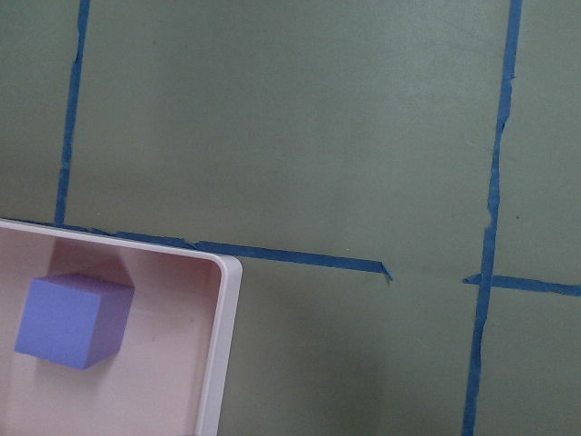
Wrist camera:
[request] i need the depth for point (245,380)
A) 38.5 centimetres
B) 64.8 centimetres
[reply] A)
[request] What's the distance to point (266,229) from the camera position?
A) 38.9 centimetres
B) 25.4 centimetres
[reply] A)
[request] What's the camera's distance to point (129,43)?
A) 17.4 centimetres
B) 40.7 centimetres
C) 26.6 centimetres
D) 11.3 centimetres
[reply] B)
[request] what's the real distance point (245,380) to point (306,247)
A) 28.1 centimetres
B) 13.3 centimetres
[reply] B)
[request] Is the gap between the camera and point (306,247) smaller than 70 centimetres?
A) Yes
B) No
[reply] A)
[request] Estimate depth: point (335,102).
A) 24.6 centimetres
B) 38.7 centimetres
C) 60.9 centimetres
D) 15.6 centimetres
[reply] B)
